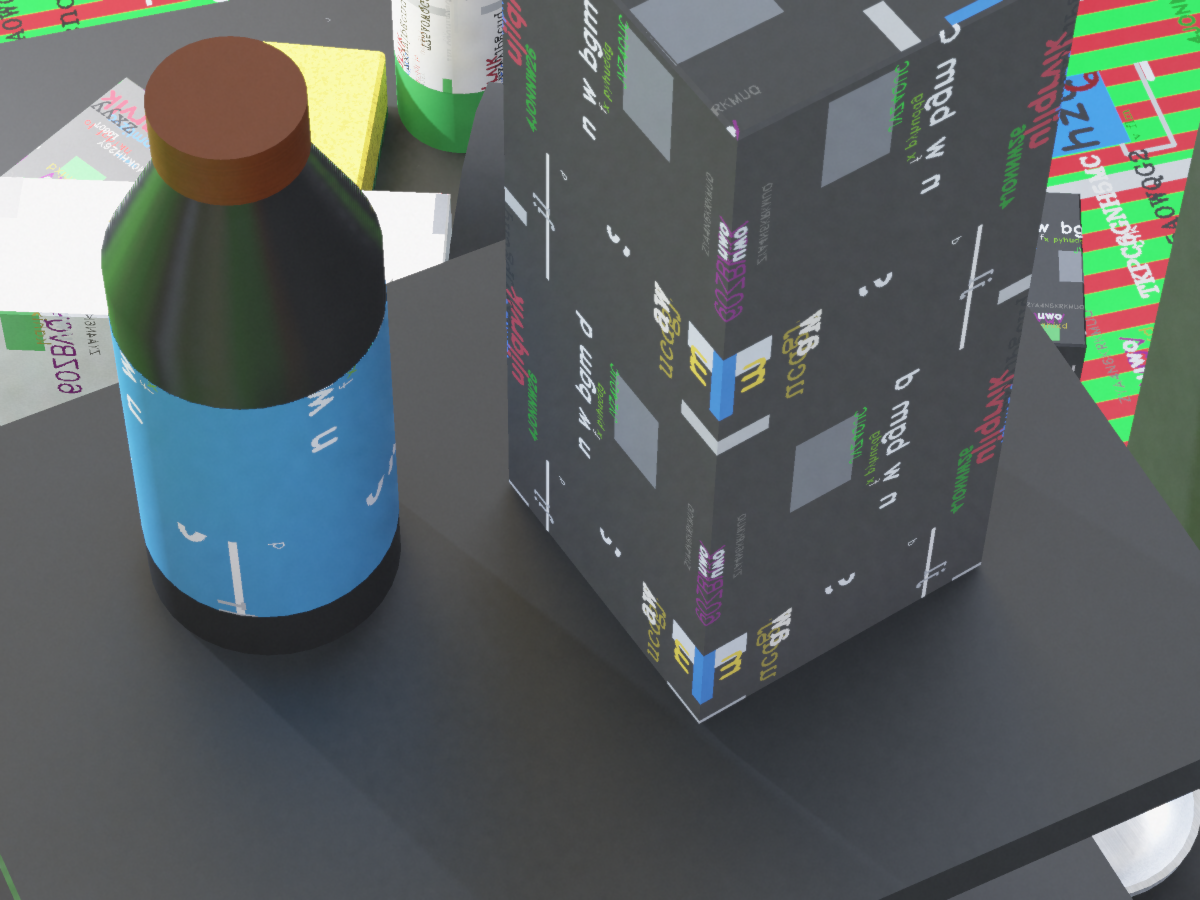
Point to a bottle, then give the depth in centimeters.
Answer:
(253, 359), 68.2 centimeters

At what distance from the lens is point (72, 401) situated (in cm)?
80.4

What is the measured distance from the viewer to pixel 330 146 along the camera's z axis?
1561mm

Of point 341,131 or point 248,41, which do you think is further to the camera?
point 341,131

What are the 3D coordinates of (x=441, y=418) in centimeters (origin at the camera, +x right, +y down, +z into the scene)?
(-3.5, -0.7, 80.3)

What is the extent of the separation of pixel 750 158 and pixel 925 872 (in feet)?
0.623

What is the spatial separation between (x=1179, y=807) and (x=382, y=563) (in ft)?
2.313

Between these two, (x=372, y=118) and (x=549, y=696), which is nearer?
(x=549, y=696)

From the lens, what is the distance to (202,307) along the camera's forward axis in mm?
678

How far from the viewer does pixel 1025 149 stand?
2.174ft

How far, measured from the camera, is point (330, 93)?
1579 millimetres

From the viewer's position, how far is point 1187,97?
251.5 cm

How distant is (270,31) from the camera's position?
1654mm

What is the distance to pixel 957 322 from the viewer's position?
0.695 m

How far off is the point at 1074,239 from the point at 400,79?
1.256 ft

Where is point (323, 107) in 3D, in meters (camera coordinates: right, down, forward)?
(-0.120, -0.149, 1.574)

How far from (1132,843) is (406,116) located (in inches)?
18.47

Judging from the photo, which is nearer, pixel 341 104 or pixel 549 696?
pixel 549 696
